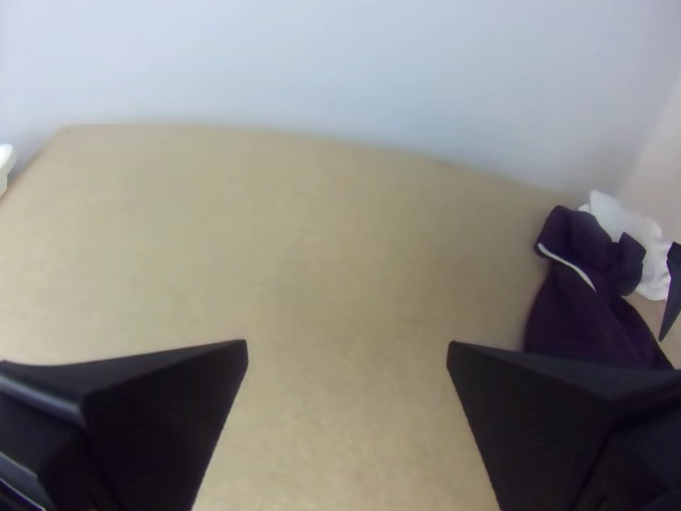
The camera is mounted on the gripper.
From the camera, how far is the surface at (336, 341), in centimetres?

23.2 cm from the camera.

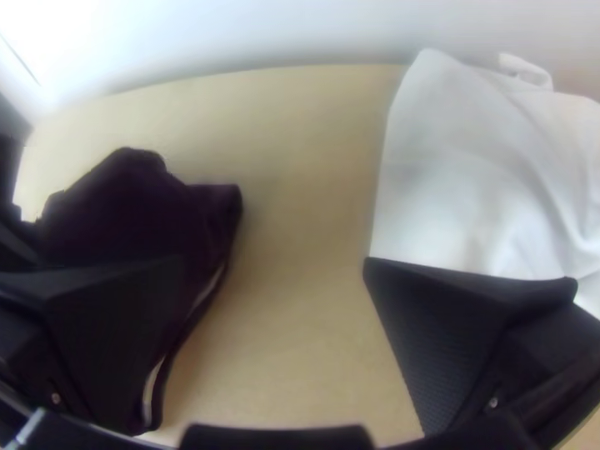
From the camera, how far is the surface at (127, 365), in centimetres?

6.3 cm from the camera.

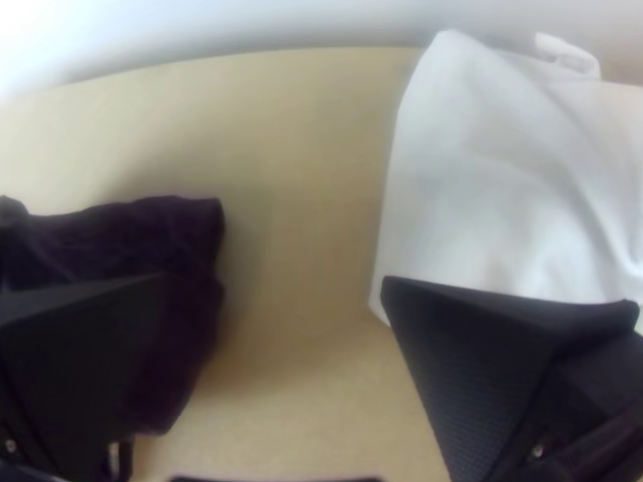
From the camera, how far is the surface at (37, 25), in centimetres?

47.7 cm from the camera.

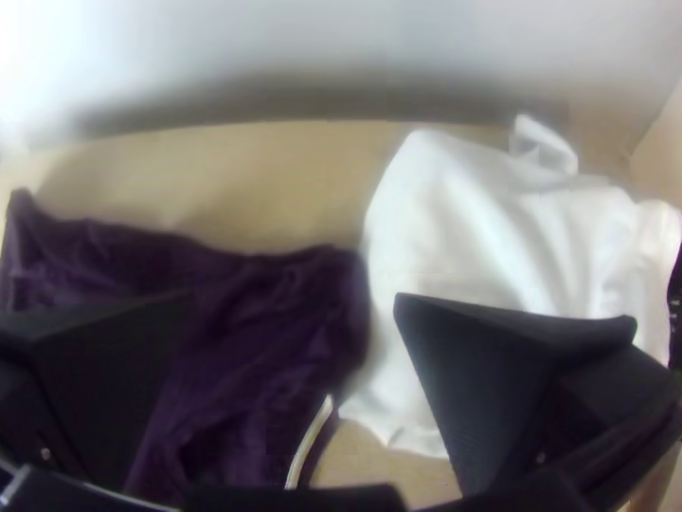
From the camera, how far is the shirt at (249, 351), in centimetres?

22.6 cm from the camera.

